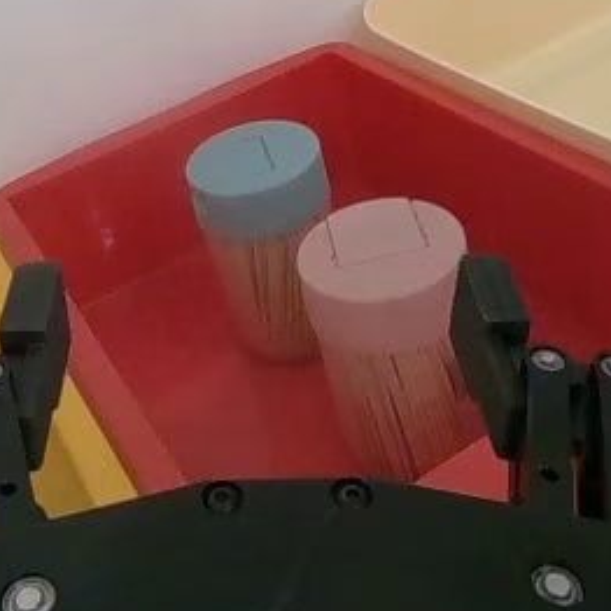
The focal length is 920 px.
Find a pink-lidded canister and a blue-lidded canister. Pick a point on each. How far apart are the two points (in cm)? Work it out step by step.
Pink-lidded canister: pixel (381, 262), depth ≈ 26.4 cm
Blue-lidded canister: pixel (257, 178), depth ≈ 32.2 cm
Difference in the image plane ≈ 4.3 cm
Depth difference = 32.2 − 26.4 = 5.8 cm
Total distance = √(difference in the image plane² + depth difference²) = √(4.3² + 5.8²) = 7.2 cm
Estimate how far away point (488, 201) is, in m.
0.355
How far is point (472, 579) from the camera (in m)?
0.104
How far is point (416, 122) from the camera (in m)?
0.380
